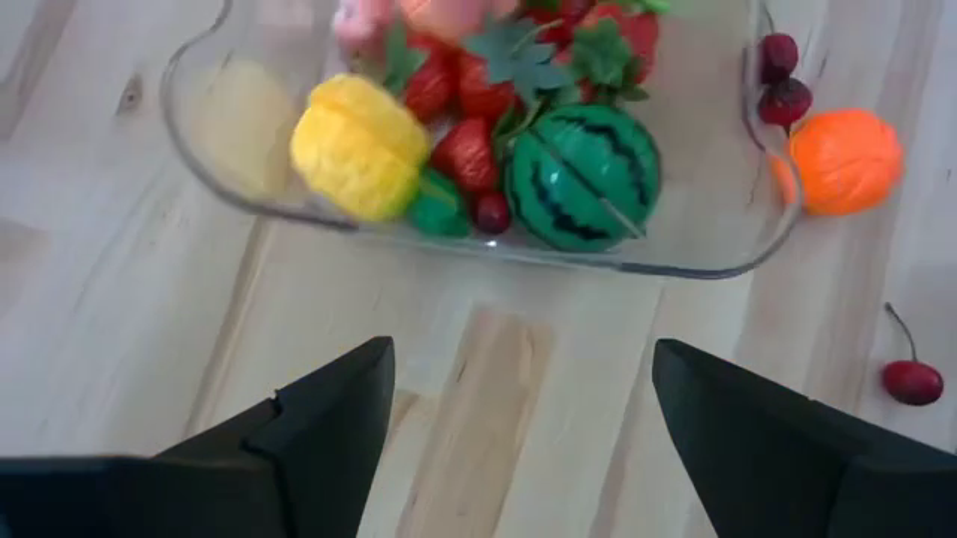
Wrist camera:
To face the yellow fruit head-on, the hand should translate 5.7 cm to the left and 3.9 cm up.
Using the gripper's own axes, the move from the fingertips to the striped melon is 2.6 cm to the right, 2.8 cm up and 8.3 cm forward.
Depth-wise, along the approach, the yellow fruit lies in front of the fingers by 8.6 cm.
